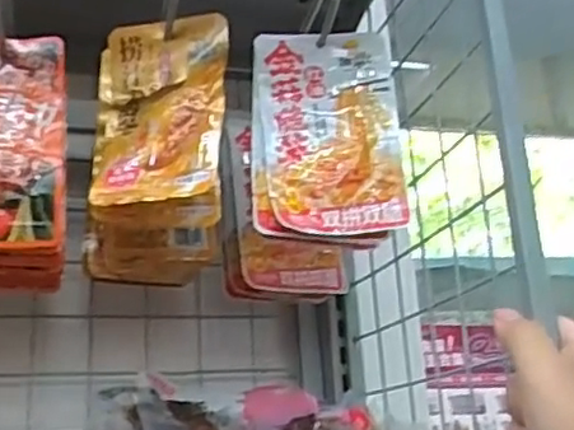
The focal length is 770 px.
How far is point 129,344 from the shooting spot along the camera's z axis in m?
0.71

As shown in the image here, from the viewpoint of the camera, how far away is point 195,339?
0.73m

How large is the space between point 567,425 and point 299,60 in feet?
1.08

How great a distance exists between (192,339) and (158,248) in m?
0.15

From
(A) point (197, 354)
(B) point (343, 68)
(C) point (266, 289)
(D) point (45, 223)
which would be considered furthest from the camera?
(A) point (197, 354)

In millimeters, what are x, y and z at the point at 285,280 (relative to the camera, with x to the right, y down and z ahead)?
(-1, 55, 650)

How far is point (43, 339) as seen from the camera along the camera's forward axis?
68.9 cm

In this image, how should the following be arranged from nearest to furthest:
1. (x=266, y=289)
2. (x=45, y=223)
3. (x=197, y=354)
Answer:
(x=45, y=223), (x=266, y=289), (x=197, y=354)

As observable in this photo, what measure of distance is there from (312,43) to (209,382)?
326mm

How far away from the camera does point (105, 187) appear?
0.51 metres

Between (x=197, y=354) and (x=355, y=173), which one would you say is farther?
(x=197, y=354)

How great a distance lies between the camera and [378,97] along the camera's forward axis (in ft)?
1.87

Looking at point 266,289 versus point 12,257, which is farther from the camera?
point 266,289

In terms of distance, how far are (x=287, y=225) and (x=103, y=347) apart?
270 millimetres

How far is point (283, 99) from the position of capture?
56.7 centimetres

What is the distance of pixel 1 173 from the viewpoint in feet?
1.72

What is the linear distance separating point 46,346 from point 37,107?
0.24 meters

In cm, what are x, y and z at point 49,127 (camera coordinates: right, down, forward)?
(-16.6, -6.1, 53.7)

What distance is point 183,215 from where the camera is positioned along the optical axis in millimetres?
545

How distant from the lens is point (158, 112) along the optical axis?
21.06 inches

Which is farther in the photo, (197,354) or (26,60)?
(197,354)

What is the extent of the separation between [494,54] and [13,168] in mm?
326

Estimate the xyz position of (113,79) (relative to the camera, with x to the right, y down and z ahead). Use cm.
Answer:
(-12.7, -10.0, 56.7)
